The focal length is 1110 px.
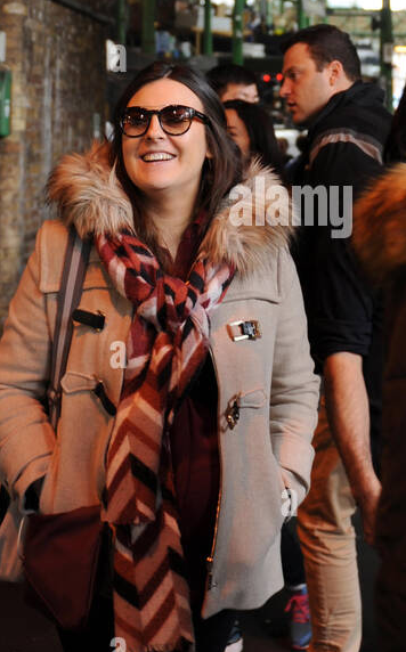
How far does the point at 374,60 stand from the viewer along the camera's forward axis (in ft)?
89.2

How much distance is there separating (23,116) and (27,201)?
28.3 inches

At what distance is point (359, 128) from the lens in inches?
138

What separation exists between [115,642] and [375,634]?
240 cm

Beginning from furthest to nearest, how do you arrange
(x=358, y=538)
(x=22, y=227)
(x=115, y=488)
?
1. (x=22, y=227)
2. (x=358, y=538)
3. (x=115, y=488)

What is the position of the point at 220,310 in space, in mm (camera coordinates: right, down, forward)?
(37, -33, 2295)

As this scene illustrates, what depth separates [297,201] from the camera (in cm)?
321

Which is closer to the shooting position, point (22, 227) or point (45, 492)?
point (45, 492)

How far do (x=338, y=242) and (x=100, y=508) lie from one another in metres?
1.32

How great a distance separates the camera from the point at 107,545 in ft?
7.19

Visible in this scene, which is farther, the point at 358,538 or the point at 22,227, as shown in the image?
the point at 22,227

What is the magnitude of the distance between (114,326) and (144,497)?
0.35 m

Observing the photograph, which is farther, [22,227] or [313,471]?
[22,227]

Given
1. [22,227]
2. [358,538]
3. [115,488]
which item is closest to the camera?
[115,488]

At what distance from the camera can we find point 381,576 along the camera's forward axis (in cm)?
151

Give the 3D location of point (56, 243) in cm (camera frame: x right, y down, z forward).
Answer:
(-30, -17, 231)

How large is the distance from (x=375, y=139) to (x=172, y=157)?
4.28 feet

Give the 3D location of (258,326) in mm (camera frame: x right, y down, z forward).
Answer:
(116, 1, 2319)

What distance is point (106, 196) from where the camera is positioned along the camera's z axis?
2.30m

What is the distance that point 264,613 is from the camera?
14.9ft

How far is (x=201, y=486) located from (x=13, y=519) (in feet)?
1.24

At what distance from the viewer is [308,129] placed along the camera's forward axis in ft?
12.5

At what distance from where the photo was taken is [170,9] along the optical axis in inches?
727
